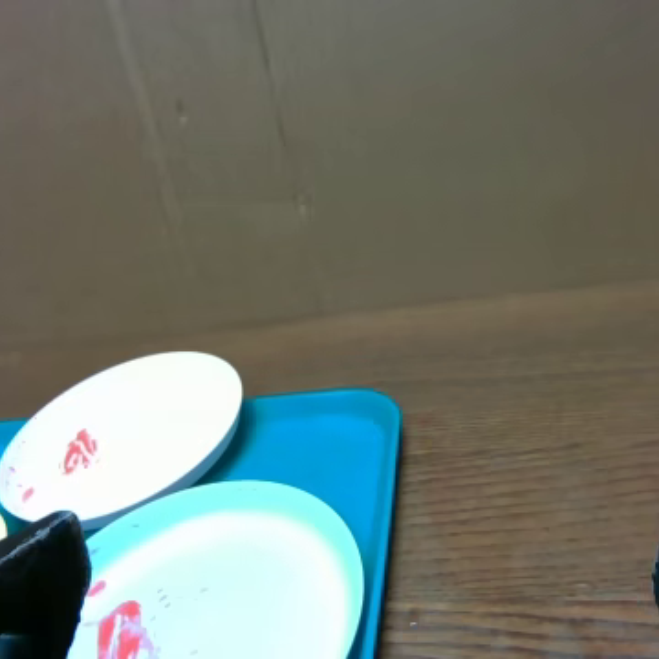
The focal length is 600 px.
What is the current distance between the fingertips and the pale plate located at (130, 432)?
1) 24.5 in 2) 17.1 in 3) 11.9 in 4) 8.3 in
2
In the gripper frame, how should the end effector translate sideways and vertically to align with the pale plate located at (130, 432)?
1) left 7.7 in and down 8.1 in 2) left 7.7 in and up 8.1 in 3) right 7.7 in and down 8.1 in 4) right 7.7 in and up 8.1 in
1
